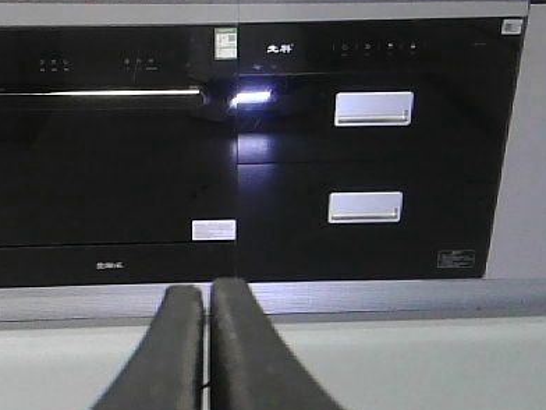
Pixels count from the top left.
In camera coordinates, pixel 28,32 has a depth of 51.8 inches.
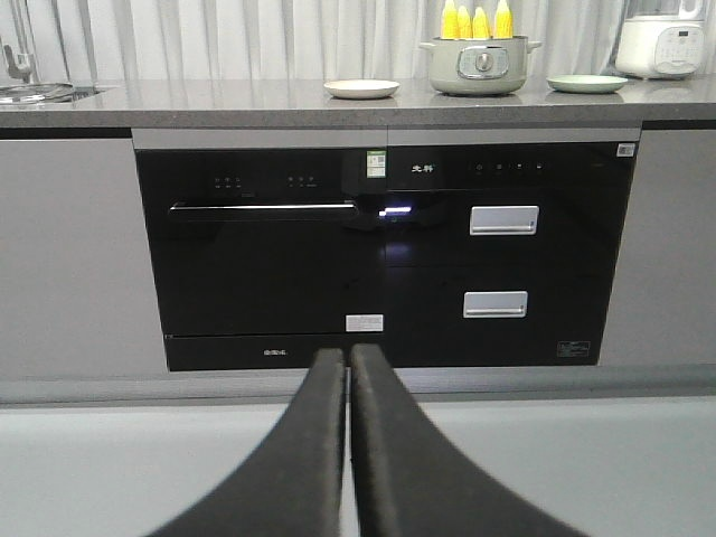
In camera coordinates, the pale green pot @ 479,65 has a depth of 51.3 inches.
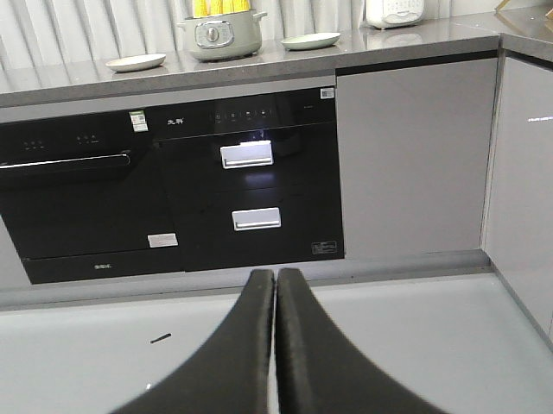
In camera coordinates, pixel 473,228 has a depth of 57.8 inches.
